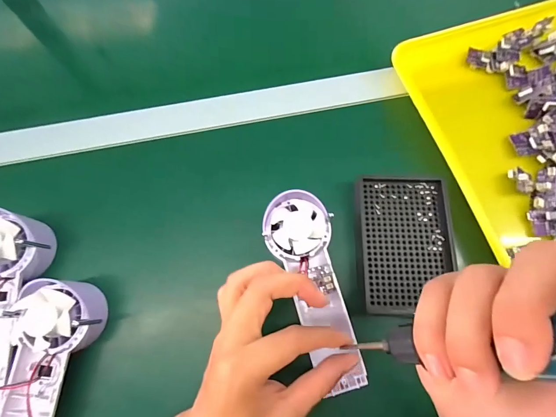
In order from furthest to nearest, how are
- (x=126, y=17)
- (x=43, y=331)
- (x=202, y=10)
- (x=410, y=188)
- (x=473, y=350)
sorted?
(x=202, y=10), (x=126, y=17), (x=410, y=188), (x=43, y=331), (x=473, y=350)

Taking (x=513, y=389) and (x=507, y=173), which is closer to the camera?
(x=513, y=389)

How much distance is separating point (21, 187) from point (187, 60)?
74.6cm

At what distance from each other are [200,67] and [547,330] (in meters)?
1.079

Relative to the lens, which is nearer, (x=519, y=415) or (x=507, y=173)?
(x=519, y=415)

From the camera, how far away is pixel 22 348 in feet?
0.850

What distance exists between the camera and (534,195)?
0.330 m

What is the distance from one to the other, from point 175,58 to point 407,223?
91.2cm

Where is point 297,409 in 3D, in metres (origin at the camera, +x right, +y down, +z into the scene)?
(0.013, 0.134, 0.207)

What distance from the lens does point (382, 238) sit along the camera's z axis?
1.025ft

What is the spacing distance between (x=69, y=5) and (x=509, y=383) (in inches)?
38.26

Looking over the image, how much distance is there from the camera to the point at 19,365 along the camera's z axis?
25.9 centimetres

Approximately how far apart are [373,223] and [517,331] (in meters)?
0.203

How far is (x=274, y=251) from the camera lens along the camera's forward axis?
29.0 cm

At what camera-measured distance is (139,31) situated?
0.860 meters

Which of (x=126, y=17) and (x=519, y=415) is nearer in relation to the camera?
(x=519, y=415)

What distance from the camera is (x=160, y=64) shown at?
3.091ft

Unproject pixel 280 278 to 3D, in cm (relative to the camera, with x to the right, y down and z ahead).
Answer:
(0.2, 4.8, 21.3)

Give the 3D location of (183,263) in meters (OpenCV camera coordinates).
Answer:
(-0.134, 0.078, 0.441)

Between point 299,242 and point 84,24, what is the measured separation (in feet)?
2.719

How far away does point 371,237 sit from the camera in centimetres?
31.3

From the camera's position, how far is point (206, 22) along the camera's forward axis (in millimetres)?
930

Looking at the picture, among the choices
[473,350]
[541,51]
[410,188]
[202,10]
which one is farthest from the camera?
[202,10]
